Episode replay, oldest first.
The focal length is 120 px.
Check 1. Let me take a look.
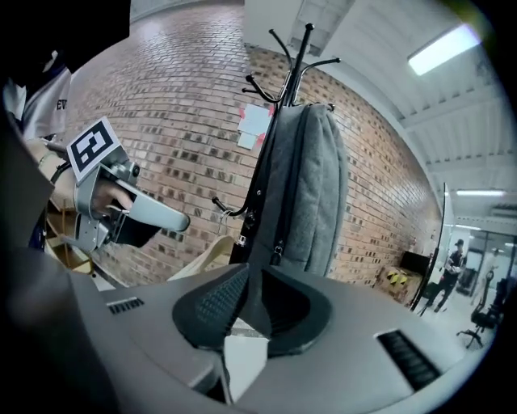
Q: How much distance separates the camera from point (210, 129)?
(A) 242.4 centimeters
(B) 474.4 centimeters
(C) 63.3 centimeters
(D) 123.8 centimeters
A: C
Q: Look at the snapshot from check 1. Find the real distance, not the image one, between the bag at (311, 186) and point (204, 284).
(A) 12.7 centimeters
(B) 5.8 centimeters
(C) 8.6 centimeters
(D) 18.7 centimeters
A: A
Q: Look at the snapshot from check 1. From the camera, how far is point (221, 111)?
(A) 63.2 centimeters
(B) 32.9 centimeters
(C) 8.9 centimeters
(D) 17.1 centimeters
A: A
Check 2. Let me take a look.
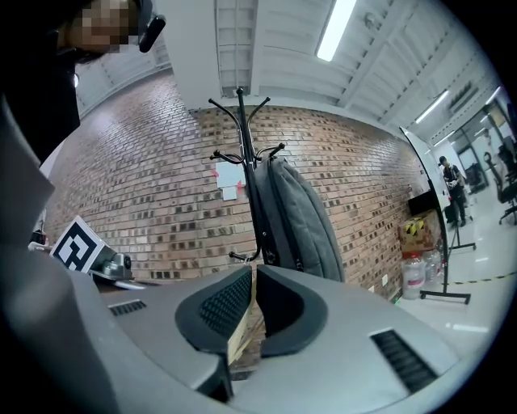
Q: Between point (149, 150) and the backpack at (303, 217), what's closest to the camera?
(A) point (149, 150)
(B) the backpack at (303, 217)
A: B
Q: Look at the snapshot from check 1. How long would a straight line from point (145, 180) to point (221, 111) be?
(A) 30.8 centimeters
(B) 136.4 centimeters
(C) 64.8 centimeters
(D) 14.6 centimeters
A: C
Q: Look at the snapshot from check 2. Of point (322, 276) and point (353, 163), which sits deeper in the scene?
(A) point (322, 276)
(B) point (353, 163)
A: B
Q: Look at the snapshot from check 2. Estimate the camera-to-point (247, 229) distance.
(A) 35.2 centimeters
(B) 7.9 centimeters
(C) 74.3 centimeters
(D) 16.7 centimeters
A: C
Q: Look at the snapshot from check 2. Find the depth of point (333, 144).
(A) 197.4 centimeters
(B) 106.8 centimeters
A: B
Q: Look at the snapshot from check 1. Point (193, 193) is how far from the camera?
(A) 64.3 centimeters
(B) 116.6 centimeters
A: A
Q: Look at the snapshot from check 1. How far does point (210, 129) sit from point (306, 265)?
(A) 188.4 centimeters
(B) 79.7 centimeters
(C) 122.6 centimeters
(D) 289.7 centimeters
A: B
